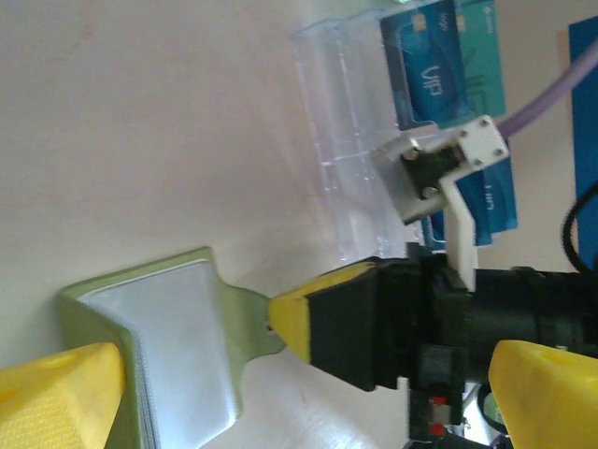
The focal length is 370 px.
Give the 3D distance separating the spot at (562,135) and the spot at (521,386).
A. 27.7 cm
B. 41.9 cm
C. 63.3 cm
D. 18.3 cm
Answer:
C
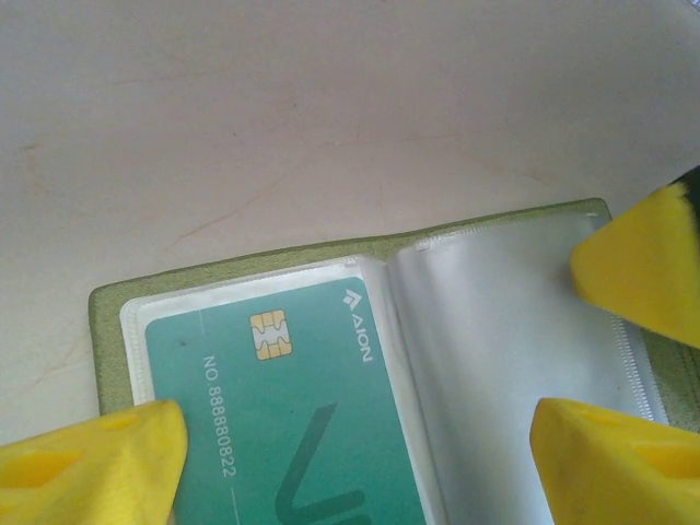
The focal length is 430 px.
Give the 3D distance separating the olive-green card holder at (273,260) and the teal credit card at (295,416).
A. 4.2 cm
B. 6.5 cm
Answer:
A
